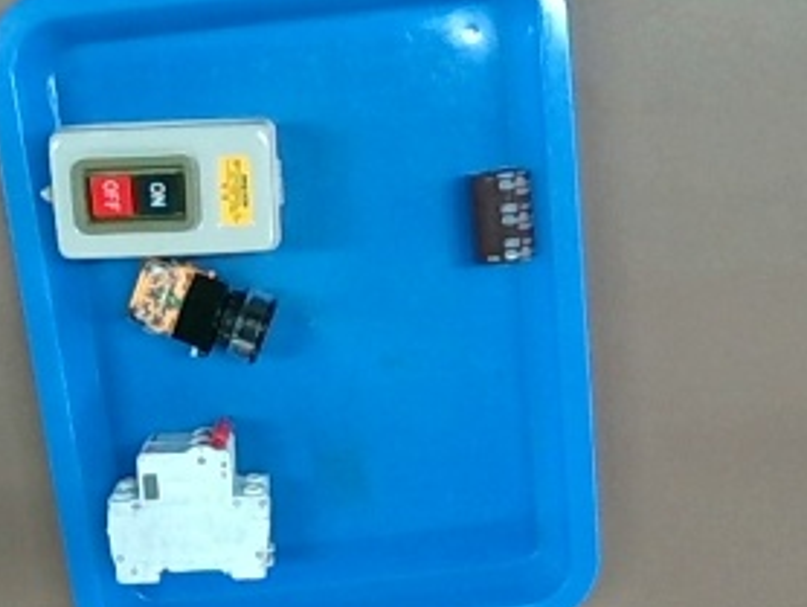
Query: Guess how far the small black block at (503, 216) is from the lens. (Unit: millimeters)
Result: 522 mm.
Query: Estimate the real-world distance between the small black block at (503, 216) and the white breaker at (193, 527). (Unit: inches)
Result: 8.2 in.
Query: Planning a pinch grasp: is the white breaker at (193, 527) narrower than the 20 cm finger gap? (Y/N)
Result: Y.
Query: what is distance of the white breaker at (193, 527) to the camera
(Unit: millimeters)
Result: 548 mm.
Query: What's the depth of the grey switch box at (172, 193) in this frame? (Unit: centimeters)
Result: 49.3 cm.
